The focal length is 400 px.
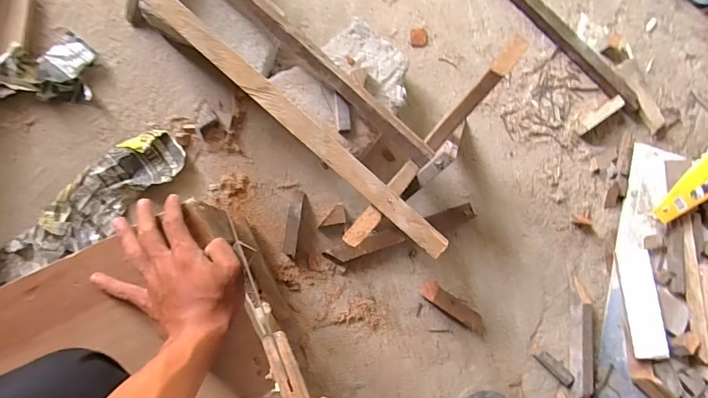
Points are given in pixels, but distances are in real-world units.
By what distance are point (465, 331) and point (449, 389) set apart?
0.10m

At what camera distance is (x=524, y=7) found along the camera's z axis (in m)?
0.75

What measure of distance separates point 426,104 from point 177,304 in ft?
1.74

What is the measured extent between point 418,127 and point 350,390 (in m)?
0.46

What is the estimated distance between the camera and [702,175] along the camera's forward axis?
0.71 meters

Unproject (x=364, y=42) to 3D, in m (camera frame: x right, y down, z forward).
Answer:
(0.016, -0.254, 0.644)

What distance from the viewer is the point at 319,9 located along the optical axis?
705 mm

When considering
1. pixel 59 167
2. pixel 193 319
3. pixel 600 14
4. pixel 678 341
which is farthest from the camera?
pixel 600 14

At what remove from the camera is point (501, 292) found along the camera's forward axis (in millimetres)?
698

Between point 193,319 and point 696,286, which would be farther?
point 696,286

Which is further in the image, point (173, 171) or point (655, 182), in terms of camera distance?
point (655, 182)

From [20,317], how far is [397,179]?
45.5 cm

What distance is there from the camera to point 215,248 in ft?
1.30

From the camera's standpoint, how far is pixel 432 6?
74.0 centimetres

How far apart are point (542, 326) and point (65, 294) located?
708mm

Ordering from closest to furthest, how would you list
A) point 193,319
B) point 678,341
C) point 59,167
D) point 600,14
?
point 193,319, point 59,167, point 678,341, point 600,14

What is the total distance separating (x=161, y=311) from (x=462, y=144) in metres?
0.55

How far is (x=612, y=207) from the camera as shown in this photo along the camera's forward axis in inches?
29.13

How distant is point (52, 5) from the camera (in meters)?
0.65

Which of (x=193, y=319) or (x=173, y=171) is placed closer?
(x=193, y=319)

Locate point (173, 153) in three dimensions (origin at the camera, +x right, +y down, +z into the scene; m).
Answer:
(-0.292, -0.073, 0.641)

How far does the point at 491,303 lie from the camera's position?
691 mm

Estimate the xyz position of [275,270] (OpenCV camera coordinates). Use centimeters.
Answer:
(-12.7, 11.7, 64.5)
